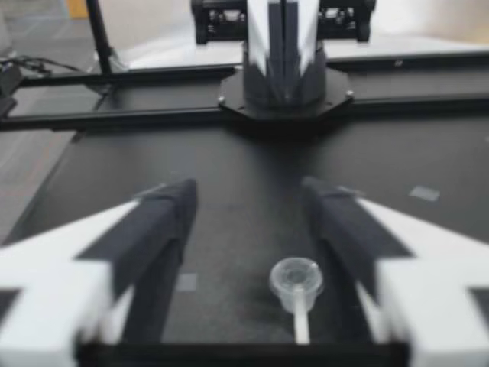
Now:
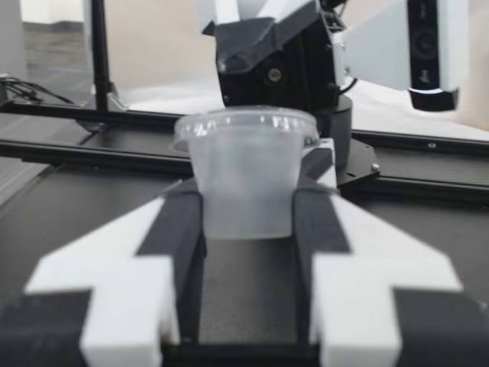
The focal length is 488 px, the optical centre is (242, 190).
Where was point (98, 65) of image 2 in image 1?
[97, 33]
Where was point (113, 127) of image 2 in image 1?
[120, 87]
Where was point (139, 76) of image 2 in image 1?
[133, 35]
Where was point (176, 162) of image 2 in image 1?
[182, 113]
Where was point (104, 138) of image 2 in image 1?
[114, 99]
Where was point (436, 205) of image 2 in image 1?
[402, 117]
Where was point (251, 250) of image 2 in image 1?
[256, 177]
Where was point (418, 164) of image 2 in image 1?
[387, 82]
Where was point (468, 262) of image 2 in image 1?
[426, 161]
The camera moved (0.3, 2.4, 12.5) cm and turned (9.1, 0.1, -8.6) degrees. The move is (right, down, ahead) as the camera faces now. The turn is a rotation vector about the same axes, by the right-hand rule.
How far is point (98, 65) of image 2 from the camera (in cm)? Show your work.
In image 1: (97, 33)
Lens distortion: small
Without the rotation = (97, 33) rotated by (-9.1, -0.1, 8.6) degrees = (120, 96)
Parallax in y = 96 - 65 = 31 px
Pixels from centre = 96 - 190 = -94 px
Depth = (focal length * move down - pixels from centre * move ahead) / parallax = (488 * 2.4 - (-94) * 12.5) / 31 = (1171.2 - (-1175)) / 31 = 2346.2 / 31 = 75.7 cm
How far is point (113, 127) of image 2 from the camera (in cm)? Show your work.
In image 1: (120, 87)
Lens distortion: small
Without the rotation = (120, 87) rotated by (-9.1, -0.1, 8.6) degrees = (133, 149)
Parallax in y = 149 - 127 = 22 px
Pixels from centre = 149 - 190 = -41 px
Depth = (focal length * move down - pixels from centre * move ahead) / parallax = (488 * 2.4 - (-41) * 12.5) / 22 = (1171.2 - (-512.5)) / 22 = 1683.7 / 22 = 76.5 cm
